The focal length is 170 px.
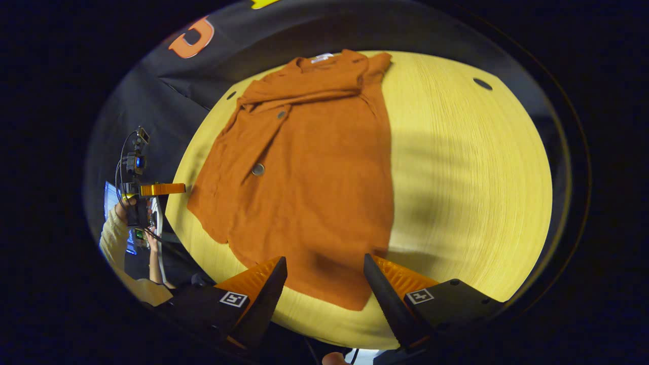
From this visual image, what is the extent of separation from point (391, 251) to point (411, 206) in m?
0.062

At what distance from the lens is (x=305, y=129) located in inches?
9.72

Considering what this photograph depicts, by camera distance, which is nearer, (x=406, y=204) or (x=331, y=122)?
(x=406, y=204)

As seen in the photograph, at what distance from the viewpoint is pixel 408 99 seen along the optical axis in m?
0.207

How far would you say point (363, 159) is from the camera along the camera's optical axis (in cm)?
19.7

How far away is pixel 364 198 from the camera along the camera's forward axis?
18.1 cm

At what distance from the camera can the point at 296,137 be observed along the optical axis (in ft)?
0.810

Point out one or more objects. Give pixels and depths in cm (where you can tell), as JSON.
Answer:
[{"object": "wooden table", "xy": [471, 177]}, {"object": "garment", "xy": [303, 167], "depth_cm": 22.2}]

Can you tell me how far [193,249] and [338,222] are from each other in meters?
0.376

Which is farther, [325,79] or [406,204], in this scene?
[325,79]

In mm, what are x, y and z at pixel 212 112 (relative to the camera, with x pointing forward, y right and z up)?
(532, -508, 377)

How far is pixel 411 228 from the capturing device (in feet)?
0.514

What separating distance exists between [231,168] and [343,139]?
0.215m

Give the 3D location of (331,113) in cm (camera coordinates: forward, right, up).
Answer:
(24.2, 1.0, 13.4)

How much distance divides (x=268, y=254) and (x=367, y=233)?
13.3 cm

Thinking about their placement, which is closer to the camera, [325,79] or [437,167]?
[437,167]

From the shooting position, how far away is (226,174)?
27.9 centimetres

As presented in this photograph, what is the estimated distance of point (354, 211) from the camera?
18.0 centimetres
